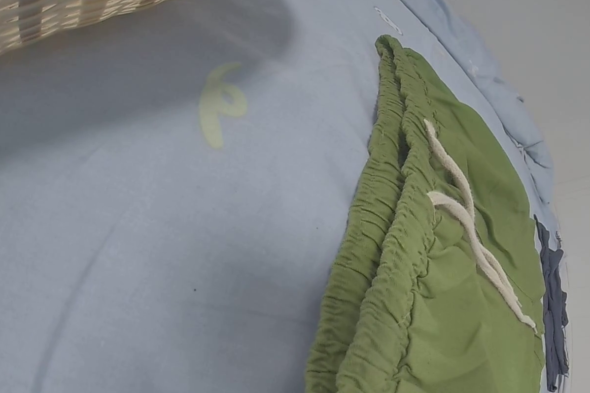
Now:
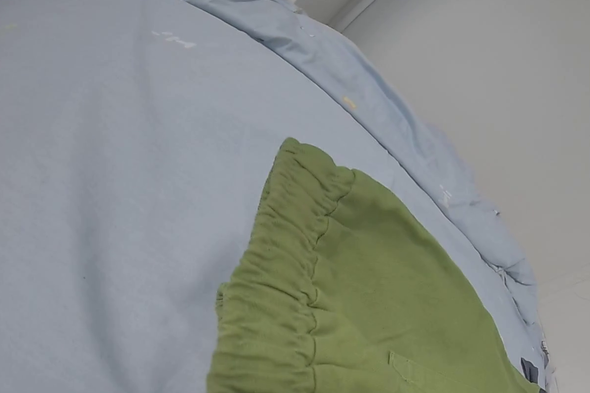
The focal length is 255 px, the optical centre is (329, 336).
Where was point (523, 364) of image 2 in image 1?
[536, 219]
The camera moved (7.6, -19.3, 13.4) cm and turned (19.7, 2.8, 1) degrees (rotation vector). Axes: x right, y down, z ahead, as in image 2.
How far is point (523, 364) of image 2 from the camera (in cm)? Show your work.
Match in image 1: (536, 219)
Lens distortion: too large to triangulate
Depth by eye ~ 51.8 cm
